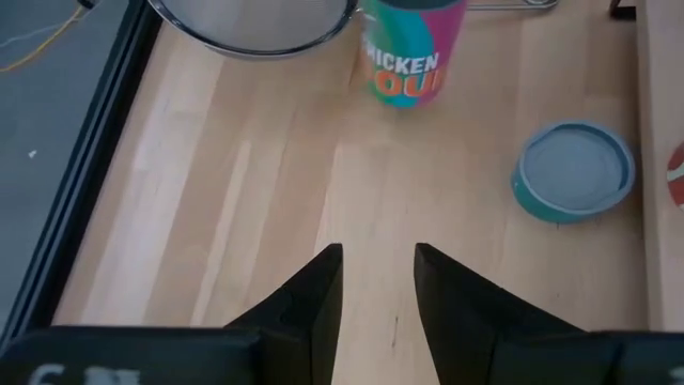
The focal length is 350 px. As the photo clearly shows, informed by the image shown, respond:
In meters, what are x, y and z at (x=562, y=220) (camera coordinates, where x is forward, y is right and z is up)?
(0.228, 0.145, -0.016)

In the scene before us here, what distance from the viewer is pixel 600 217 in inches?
9.23

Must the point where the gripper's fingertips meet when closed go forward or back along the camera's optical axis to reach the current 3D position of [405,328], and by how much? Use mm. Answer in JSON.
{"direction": "forward", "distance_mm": 135}

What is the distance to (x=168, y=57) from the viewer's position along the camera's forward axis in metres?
0.38

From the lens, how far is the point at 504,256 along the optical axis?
24.2cm

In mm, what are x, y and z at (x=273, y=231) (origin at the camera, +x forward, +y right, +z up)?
(289, -60, -29)

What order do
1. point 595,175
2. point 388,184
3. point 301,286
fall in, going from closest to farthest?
point 301,286 < point 595,175 < point 388,184

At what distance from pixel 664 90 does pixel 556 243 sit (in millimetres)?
111

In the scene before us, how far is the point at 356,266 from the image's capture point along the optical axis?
26.5 centimetres

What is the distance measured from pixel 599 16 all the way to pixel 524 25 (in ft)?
0.18

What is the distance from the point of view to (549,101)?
264 millimetres

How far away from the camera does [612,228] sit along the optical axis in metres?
0.23

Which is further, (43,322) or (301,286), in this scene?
(43,322)

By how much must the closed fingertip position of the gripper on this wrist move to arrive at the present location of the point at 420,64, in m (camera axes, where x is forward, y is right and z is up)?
(0.105, 0.037, 0.101)

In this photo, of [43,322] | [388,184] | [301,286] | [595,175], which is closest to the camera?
[301,286]

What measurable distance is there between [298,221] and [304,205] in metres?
0.01

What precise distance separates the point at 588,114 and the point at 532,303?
0.14 metres

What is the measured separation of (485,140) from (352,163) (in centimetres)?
10.7

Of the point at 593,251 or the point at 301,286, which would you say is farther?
the point at 593,251

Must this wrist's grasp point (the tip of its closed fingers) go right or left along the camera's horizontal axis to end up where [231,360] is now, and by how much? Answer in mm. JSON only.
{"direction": "left", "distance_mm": 22}

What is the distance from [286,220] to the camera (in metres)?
0.29

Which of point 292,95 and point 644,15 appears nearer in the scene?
point 644,15

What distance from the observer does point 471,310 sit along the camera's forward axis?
67 millimetres

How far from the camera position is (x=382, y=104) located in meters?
0.30

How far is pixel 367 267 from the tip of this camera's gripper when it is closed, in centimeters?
15.8

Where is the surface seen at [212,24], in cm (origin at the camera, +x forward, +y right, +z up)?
(28.2, -10.9, 14.1)

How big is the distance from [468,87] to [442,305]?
0.807ft
